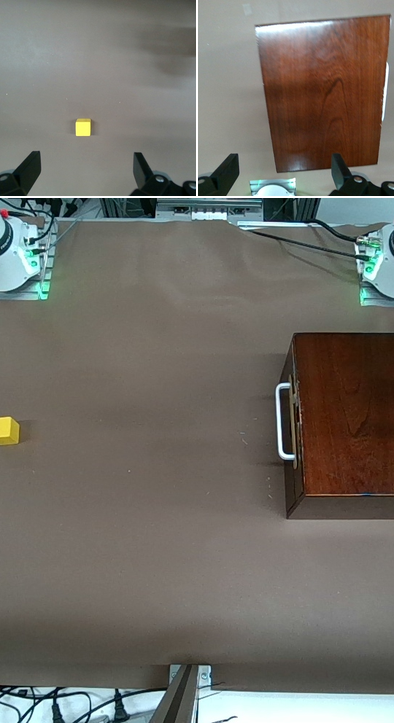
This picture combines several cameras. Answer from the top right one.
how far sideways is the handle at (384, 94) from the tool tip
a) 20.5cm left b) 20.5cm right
b)
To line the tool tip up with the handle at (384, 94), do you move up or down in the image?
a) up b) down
a)
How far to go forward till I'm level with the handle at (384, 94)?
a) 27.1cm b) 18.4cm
b)
